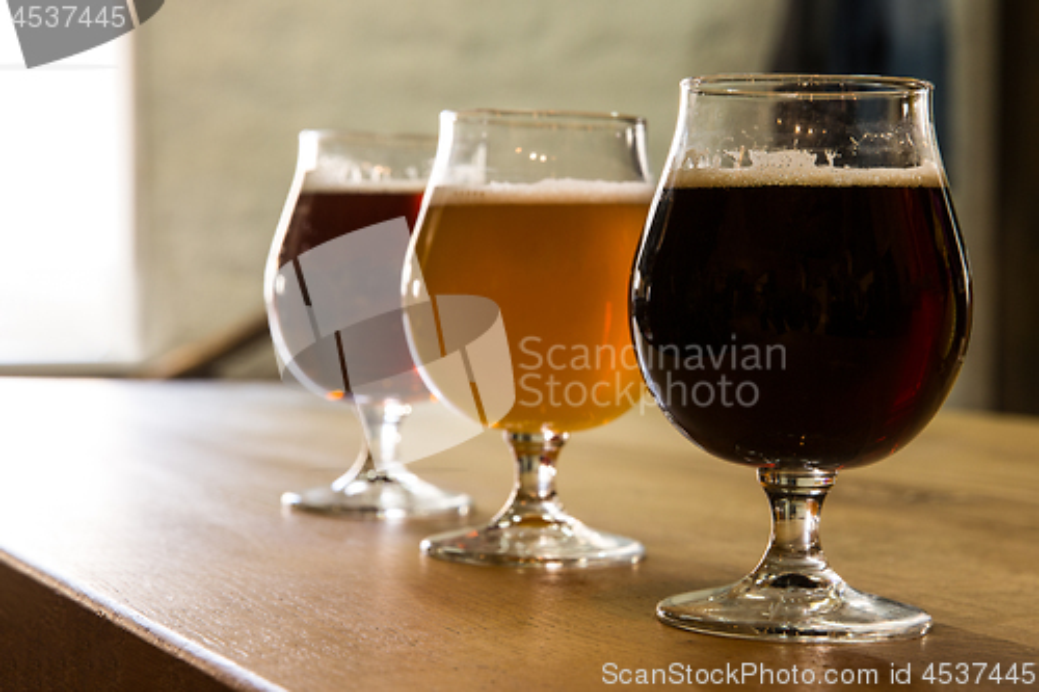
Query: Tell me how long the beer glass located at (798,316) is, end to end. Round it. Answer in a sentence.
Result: Physically, the beer glass located at (798,316) is about 15 cm in length.
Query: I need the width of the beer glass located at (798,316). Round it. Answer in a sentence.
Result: The width of the beer glass located at (798,316) is 9 cm.
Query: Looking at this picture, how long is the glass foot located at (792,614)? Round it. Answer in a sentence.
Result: End to end, the glass foot located at (792,614) spans about 7 cm.
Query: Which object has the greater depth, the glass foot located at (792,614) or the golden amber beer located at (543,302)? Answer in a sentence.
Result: As for the glass foot located at (792,614) and the golden amber beer located at (543,302), the farther away is the golden amber beer.
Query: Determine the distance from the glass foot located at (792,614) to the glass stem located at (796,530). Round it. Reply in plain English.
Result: Straight-line distance, the glass foot located at (792,614) to the glass stem located at (796,530): 3 cm.
